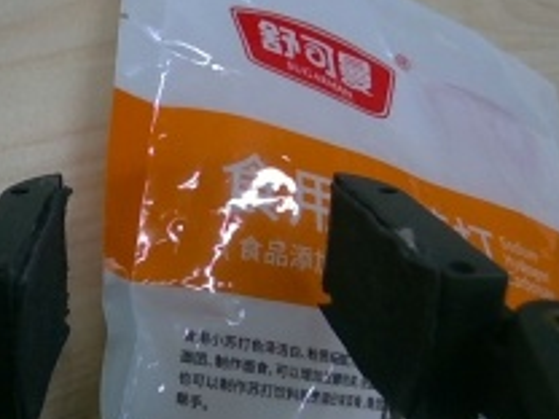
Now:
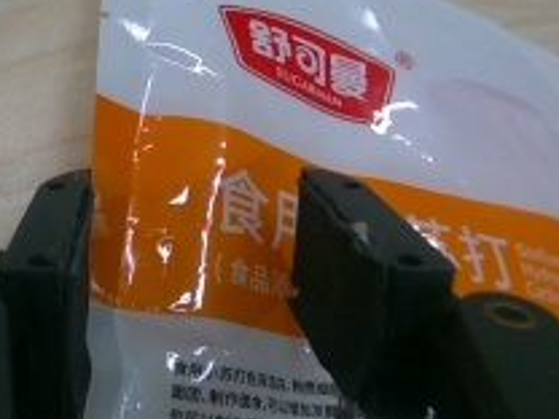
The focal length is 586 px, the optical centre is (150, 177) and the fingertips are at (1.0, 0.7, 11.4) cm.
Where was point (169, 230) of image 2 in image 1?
[180, 211]
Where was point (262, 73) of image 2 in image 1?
[272, 66]
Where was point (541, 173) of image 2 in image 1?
[518, 174]
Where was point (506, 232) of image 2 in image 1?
[491, 225]
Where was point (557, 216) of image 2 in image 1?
[531, 214]
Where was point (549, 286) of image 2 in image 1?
[526, 276]
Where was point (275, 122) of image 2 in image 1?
[286, 111]
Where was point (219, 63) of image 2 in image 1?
[230, 59]
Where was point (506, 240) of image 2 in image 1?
[491, 232]
